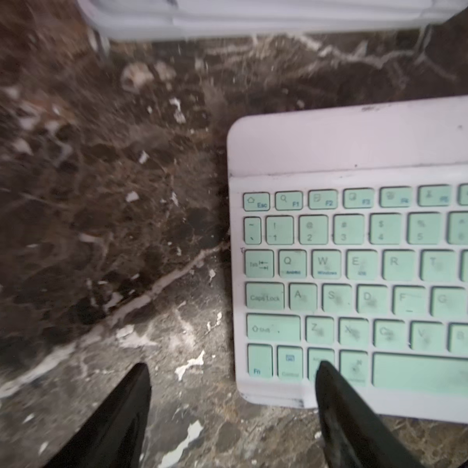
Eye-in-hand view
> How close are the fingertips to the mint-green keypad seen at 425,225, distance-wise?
0.109 m.
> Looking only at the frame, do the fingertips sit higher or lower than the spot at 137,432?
Higher.
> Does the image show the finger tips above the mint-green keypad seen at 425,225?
No.
